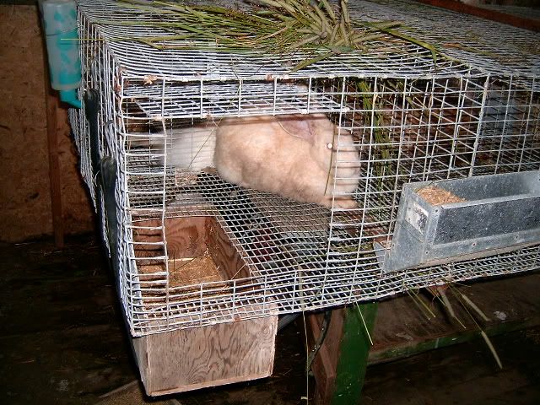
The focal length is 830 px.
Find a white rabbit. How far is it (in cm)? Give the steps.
Position in the image: (289, 158)
Opposite edges: (217, 141), (359, 173)
Size in pixels = sqrt((359 - 217)^2 + (173 - 141)^2) = 146 px
Actual size ≈ 35.6 cm
Distance from the camera = focal length * actual size / size in pixels = 830 * 35.6 / 146 = 202.4 cm
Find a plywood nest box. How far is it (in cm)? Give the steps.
Position in the image: (203, 342)
Opposite edges: (176, 218), (213, 386)
Size in pixels = sqrt((213 - 176)^2 + (386 - 218)^2) = 172 px
Actual size ≈ 33.9 cm
Distance from the camera = focal length * actual size / size in pixels = 830 * 33.9 / 172 = 163.6 cm
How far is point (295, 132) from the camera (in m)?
2.026
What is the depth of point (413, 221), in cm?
154.3
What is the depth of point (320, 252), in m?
1.830
